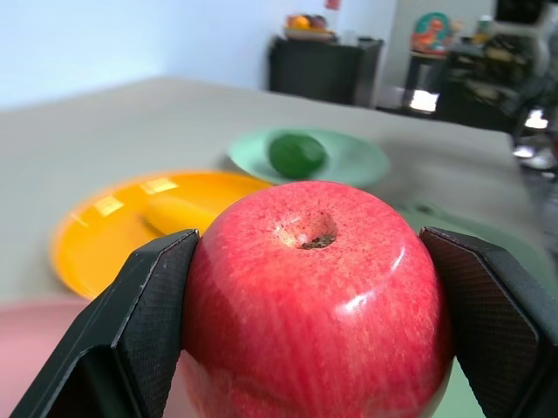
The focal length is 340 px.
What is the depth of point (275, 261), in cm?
7.5
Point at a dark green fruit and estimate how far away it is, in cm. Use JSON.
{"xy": [297, 156], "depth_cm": 38.5}
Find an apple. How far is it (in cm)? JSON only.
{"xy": [316, 318], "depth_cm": 6.5}
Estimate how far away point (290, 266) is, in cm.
7.4
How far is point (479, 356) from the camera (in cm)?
7.0
